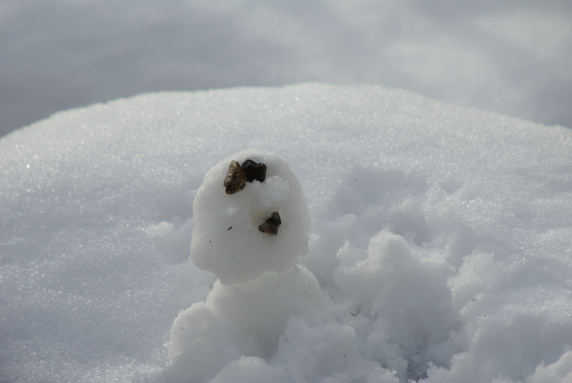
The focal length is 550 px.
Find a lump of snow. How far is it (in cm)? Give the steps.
Pixel: (250, 218)
Opposite edges: (223, 283), (275, 154)
Apparent size = √((275 - 223)² + (283 - 154)²) = 139 px
Real size ≈ 8.7 cm
Distance from the camera = focal length × real size / apparent size = 550 × 8.7 / 139 = 34.4 cm
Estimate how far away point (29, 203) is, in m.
0.448
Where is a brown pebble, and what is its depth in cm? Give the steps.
Pixel: (234, 178)
Opposite edges: (233, 193), (236, 162)
Apparent size = √((236 - 233)² + (193 - 162)²) = 31 px
Real size ≈ 1.9 cm
Distance from the camera = focal length × real size / apparent size = 550 × 1.9 / 31 = 33.7 cm
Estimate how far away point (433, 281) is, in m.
0.380
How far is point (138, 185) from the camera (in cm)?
46.8
